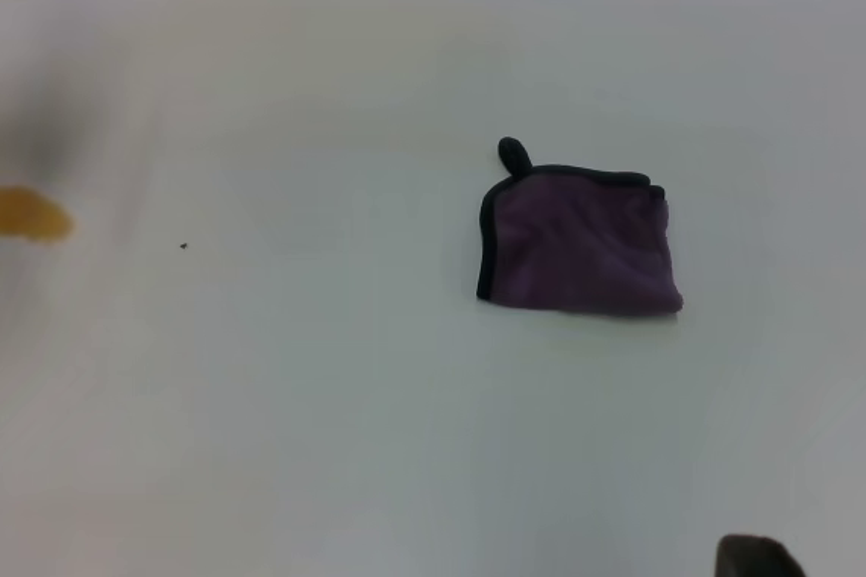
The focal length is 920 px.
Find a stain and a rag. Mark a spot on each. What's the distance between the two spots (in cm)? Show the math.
Stain: pixel (31, 214), depth ≈ 59.1 cm
Rag: pixel (584, 257), depth ≈ 57.7 cm
Gap in the image plane ≈ 35.1 cm
Depth gap = 59.1 - 57.7 = 1.4 cm
Distance = √(gap in the image plane² + depth gap²) = √(35.1² + 1.4²) = 35.1 cm
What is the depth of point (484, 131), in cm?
65.7
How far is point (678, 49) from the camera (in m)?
0.717
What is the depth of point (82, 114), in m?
0.639
